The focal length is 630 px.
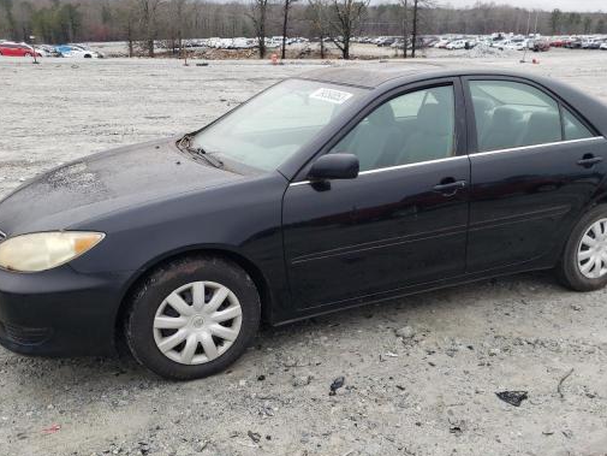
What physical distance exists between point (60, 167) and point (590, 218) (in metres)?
3.75

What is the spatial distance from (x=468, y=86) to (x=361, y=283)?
1.50 metres

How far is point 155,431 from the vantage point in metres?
3.10

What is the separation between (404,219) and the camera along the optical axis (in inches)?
149

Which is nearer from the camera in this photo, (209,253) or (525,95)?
(209,253)

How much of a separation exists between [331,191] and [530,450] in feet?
5.53

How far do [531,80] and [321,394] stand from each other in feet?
8.70

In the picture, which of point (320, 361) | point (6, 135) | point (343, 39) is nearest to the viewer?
point (320, 361)

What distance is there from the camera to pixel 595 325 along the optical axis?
13.7ft

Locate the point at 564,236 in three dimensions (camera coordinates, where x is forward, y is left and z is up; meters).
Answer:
(4.44, -1.85, -0.06)

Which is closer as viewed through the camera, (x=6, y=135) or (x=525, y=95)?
(x=525, y=95)

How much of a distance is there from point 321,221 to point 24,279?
61.3 inches

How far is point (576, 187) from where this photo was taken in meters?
4.33

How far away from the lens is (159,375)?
346 cm

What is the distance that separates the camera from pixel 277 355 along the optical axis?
3.80 metres

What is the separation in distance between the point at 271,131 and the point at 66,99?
1502 centimetres

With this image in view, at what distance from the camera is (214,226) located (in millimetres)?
3324

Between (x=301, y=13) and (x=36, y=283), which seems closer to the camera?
(x=36, y=283)

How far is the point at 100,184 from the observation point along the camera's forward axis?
12.2 ft

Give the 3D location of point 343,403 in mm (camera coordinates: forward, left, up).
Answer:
(3306, -209, -925)

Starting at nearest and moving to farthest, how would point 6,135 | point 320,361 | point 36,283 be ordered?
point 36,283 < point 320,361 < point 6,135

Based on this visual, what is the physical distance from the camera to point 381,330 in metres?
4.09

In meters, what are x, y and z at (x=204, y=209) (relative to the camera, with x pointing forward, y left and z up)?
(3.33, 0.52, 0.09)
